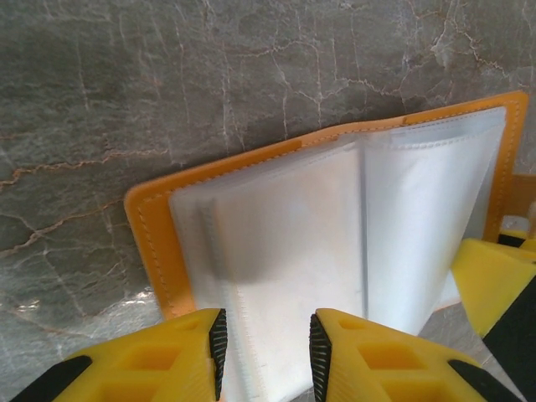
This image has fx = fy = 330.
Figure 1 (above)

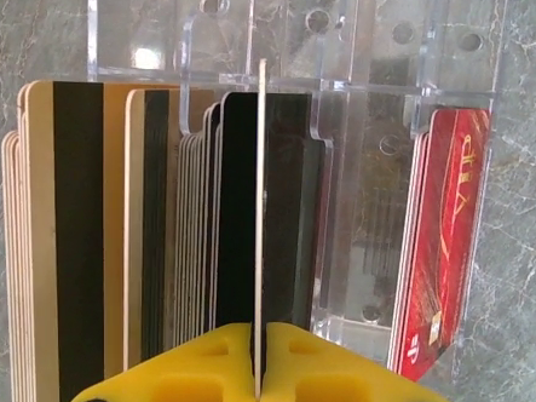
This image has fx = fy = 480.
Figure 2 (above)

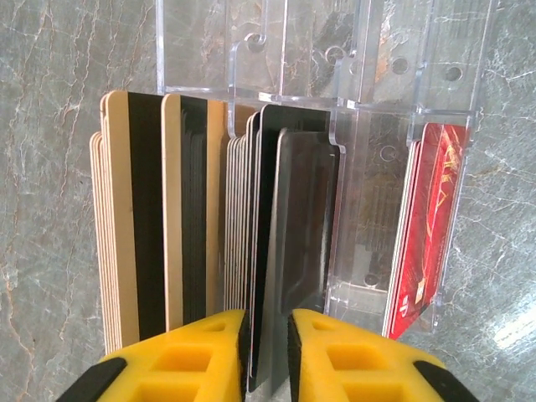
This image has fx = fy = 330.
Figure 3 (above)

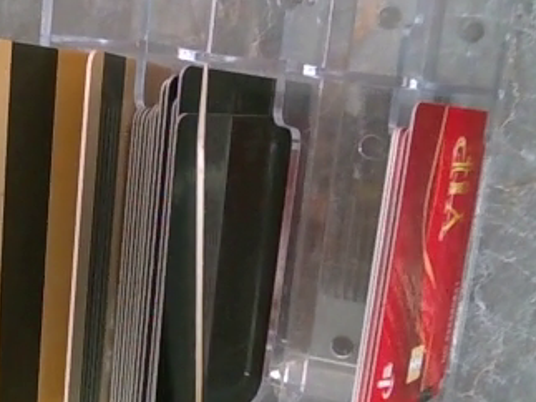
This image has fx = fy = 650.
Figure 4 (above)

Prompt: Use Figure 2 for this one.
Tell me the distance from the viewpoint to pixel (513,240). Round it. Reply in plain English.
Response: That's 7 in.

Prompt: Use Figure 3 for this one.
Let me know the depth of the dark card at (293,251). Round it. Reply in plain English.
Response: 4 in.

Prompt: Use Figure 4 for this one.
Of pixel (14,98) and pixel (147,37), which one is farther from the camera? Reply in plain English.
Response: I think pixel (147,37).

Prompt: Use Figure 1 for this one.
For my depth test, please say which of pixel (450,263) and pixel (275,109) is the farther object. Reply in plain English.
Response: Pixel (450,263) is more distant.

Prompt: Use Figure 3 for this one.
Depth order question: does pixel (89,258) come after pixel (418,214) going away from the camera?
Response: Yep

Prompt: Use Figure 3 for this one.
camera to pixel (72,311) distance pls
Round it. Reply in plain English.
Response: 11 in, roughly.

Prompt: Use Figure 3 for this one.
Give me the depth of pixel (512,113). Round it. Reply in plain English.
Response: Around 6 in.

